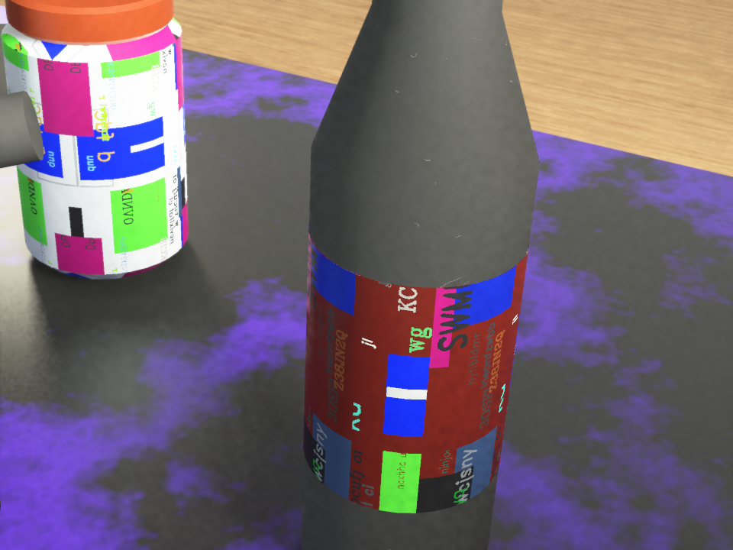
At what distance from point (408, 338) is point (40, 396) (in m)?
0.190

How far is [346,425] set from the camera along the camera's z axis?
0.325 meters

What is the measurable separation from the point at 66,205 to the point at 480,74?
25.4cm

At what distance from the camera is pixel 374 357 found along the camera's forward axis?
309mm

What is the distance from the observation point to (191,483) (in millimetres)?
400

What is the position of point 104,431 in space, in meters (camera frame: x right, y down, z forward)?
(-0.093, 0.056, 0.421)

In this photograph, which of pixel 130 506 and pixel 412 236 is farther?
pixel 130 506

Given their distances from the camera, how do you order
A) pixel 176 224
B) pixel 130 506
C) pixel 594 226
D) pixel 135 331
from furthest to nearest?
pixel 594 226
pixel 176 224
pixel 135 331
pixel 130 506

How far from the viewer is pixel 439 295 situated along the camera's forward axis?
29.7 cm

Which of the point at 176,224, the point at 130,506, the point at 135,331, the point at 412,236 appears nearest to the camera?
the point at 412,236

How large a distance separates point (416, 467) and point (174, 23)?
244mm

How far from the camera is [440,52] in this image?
0.276 metres

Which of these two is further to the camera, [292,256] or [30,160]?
[292,256]

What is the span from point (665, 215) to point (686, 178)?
0.048 metres

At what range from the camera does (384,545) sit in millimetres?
341

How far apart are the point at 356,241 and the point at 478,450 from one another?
76 millimetres

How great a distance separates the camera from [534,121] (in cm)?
301.3

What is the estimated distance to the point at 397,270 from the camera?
0.963 feet

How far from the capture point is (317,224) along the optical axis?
307mm

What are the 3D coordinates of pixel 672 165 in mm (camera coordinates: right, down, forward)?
(165, -59, 637)

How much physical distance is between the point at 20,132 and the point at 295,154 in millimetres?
281

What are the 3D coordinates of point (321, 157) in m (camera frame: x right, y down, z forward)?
(-0.012, -0.030, 0.298)

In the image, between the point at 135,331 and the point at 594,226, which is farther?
the point at 594,226
